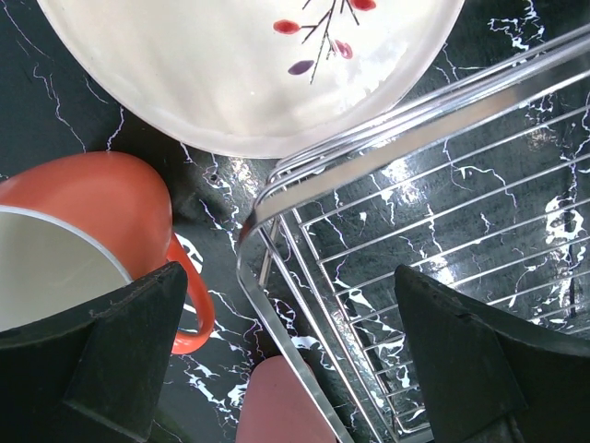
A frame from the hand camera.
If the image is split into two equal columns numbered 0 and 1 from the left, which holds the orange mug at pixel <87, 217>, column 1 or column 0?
column 0
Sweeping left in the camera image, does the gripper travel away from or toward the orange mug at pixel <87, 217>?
toward
